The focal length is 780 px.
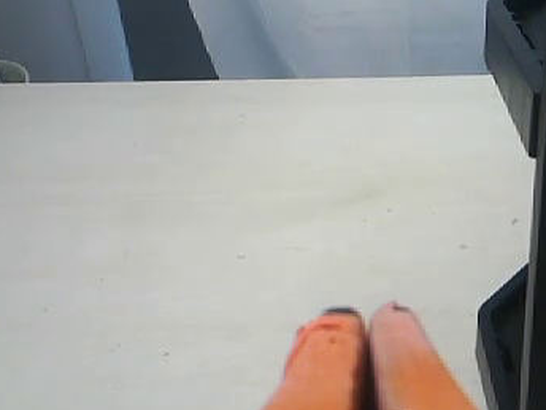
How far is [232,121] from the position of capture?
652mm

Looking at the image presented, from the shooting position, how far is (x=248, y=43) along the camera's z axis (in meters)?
0.86

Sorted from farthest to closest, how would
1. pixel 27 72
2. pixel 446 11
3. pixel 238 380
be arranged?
pixel 27 72, pixel 446 11, pixel 238 380

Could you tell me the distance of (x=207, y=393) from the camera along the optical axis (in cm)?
39.7

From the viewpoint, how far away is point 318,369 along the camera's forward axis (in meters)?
0.10

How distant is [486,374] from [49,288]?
0.838 ft

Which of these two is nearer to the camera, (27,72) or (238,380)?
(238,380)

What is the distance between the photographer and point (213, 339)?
1.407ft

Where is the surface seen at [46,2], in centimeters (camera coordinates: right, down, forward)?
(-27.6, -25.0, 98.8)

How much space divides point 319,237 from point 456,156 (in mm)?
140

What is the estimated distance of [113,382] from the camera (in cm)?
40.9

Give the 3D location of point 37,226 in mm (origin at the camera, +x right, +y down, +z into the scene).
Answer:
(-154, 13, 540)

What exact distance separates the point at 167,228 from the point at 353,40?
1.263 feet

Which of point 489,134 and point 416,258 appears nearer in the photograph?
point 416,258

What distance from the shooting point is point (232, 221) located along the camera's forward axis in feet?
1.72

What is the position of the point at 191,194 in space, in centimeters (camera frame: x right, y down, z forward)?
(-5.7, -0.8, 55.9)

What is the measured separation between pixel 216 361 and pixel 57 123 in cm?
33.2

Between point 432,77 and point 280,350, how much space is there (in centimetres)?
37.4

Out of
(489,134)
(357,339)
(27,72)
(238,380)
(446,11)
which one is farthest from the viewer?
(27,72)

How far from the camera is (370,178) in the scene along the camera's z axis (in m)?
0.56

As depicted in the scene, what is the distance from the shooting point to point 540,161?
0.816 feet

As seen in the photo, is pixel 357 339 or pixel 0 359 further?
pixel 0 359

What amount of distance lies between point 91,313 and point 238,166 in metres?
0.18
